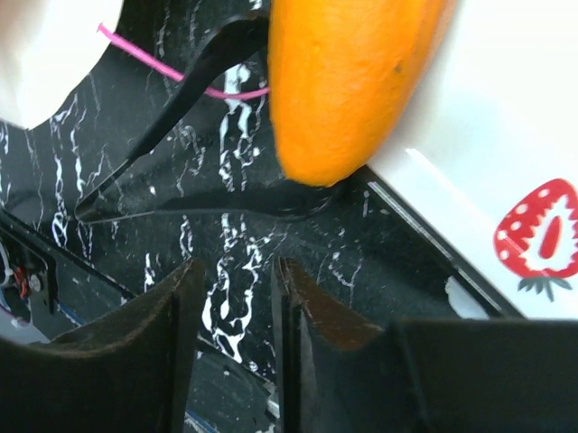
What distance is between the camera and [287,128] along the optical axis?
0.491ft

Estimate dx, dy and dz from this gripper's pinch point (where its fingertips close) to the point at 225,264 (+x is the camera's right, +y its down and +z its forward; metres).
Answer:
(-0.022, 0.013, 0.105)

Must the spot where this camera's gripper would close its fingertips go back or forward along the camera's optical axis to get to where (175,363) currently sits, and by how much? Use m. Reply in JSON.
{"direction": "back", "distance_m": 0.033}

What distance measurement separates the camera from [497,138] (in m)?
0.16

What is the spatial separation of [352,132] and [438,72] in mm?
52

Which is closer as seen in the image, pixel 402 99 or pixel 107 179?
pixel 402 99

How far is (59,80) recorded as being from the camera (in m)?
0.21

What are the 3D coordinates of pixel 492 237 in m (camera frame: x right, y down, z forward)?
(0.082, 0.009, 0.164)

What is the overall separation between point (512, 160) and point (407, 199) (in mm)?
42

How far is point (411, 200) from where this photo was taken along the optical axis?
0.18 meters

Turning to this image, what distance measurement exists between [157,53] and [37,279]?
0.29 m

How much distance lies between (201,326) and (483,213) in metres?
0.20

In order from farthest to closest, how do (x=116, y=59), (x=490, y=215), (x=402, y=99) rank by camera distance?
(x=116, y=59)
(x=490, y=215)
(x=402, y=99)

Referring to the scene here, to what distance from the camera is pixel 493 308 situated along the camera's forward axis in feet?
0.54

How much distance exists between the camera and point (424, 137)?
0.17 m

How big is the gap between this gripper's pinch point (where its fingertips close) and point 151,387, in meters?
0.06

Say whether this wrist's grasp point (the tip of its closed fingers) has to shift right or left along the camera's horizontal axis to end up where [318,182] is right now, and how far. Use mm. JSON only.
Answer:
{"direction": "right", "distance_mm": 31}

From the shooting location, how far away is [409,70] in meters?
0.13

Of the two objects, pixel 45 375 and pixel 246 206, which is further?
pixel 246 206

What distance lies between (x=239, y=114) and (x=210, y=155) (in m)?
0.03

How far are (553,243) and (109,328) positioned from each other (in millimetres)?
157

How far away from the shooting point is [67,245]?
36.0 centimetres

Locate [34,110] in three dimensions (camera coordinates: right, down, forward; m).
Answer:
(-0.147, -0.062, 0.215)

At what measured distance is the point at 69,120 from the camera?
315 millimetres

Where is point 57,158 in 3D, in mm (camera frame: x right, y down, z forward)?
(-210, -53, 338)

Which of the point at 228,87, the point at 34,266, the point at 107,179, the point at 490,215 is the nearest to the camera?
the point at 490,215

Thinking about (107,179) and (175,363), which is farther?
(107,179)
